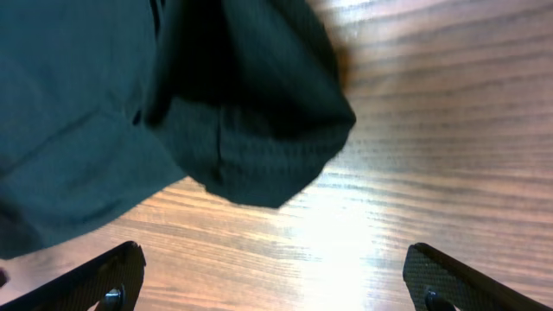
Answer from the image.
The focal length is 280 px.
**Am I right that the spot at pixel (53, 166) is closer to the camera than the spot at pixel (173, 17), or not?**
no

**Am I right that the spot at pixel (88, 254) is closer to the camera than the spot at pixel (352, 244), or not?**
no

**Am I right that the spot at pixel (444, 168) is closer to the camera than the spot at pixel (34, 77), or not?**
yes

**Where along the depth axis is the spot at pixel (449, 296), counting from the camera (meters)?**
The spot at pixel (449, 296) is at a depth of 0.073 metres.

